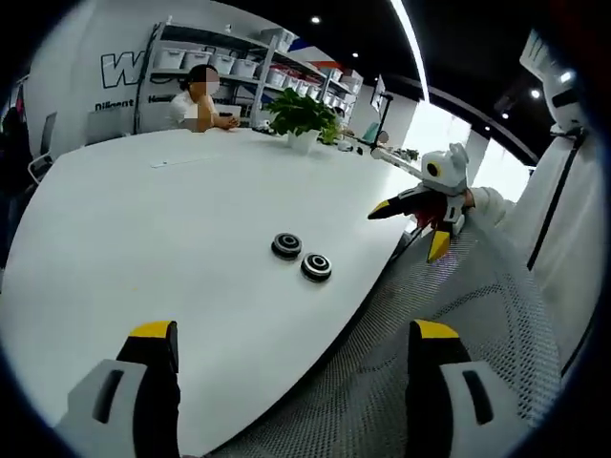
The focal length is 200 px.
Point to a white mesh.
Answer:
(468,324)

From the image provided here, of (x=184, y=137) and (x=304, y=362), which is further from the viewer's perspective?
(x=184, y=137)

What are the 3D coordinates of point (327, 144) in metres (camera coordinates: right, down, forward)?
(0.208, -0.692, 1.464)

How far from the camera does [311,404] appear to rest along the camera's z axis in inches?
5.70

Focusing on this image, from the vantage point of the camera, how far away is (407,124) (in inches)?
175.11

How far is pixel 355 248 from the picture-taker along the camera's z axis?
36.6cm

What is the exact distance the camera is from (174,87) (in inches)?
65.50

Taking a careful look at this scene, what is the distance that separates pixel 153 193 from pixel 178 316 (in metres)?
0.30

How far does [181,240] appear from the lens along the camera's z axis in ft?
0.85

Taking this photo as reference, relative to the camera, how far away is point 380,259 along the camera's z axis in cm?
35.9

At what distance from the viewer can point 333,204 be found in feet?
1.66

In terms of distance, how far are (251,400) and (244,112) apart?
10.622 ft

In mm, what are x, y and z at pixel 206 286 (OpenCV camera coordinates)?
(-112, 64, 215)

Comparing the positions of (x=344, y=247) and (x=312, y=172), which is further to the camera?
(x=312, y=172)

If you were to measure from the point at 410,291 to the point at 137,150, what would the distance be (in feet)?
2.98

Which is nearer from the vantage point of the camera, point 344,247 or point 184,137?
point 344,247

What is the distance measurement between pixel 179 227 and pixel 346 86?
4836 millimetres

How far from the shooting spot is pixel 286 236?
307mm
